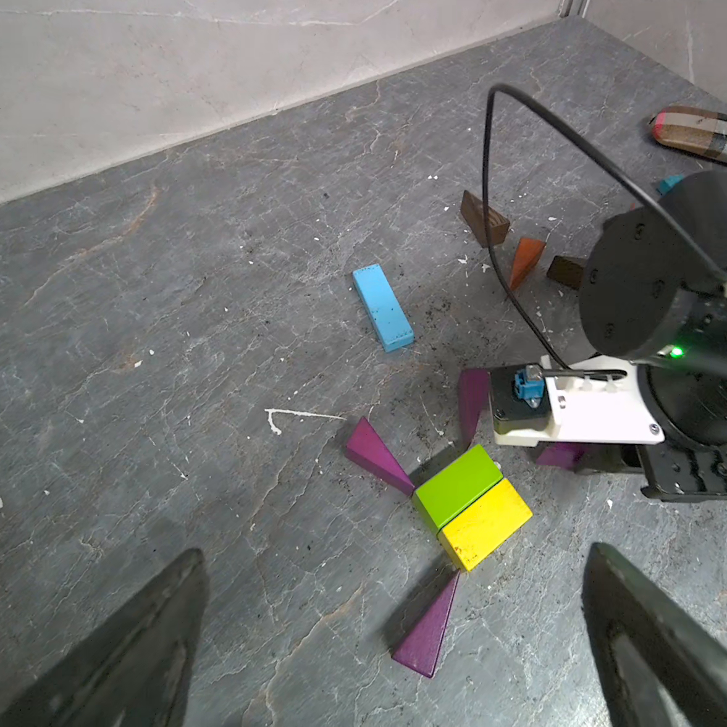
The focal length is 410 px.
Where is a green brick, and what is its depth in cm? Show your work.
Pixel: (469, 475)
Edges: (421, 515), (491, 459)
Size in the image = sqrt((491 - 421)^2 + (515 - 459)^2) = 90 px
Physical size ≈ 6.3 cm
Depth = focal length * physical size / size in the image = 410 * 6.3 / 90 = 28.7 cm
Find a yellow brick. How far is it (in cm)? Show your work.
Pixel: (494, 517)
Edges: (449, 555), (519, 496)
Size in the image = sqrt((519 - 449)^2 + (555 - 496)^2) = 92 px
Physical size ≈ 6.2 cm
Depth = focal length * physical size / size in the image = 410 * 6.2 / 92 = 27.6 cm
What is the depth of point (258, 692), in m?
0.26
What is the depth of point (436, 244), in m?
0.45
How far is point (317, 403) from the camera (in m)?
0.35
